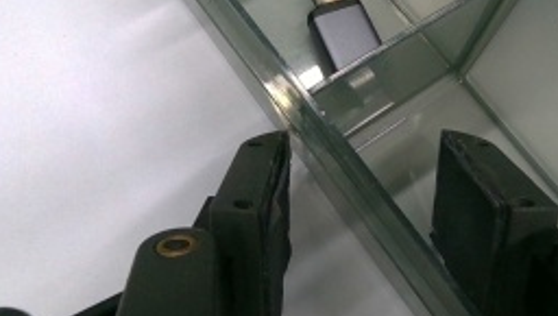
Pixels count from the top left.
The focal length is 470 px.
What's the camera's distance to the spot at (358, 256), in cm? 10.6 cm
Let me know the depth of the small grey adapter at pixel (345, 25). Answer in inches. 4.5 in
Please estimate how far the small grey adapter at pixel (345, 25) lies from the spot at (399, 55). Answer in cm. 3.4 cm
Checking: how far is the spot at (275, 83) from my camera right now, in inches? 3.0 in
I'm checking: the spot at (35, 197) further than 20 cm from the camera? No
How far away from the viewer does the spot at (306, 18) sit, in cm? 12.6 cm
